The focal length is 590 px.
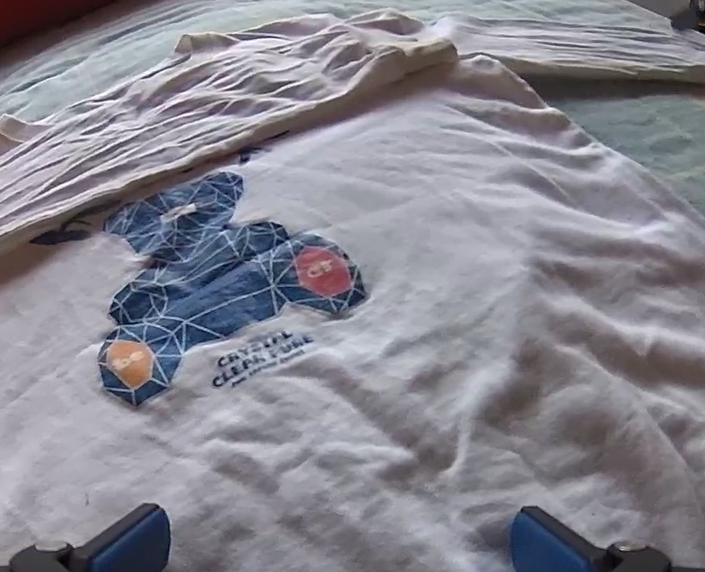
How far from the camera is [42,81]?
450 mm

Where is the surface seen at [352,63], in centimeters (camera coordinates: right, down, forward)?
(0.0, -13.9, 34.7)

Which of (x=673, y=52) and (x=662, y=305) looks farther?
(x=673, y=52)

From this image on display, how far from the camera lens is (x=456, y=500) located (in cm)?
15.7

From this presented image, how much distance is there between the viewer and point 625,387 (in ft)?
0.609

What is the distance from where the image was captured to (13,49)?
1.835 feet

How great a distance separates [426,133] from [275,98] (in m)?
0.099

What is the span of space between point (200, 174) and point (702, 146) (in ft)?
0.986

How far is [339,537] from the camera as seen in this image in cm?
14.9

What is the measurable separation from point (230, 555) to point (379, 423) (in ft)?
0.197

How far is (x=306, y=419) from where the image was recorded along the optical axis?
0.177 metres

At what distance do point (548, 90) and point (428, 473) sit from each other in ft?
0.943

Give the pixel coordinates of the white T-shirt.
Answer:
(426, 333)

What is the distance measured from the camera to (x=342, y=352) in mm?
196

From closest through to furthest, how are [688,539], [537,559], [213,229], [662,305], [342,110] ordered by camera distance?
[537,559] < [688,539] < [662,305] < [213,229] < [342,110]

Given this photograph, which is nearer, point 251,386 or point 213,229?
point 251,386

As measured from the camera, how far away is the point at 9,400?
18.9 cm

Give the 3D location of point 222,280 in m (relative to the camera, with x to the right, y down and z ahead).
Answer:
(-0.051, -0.003, 0.228)
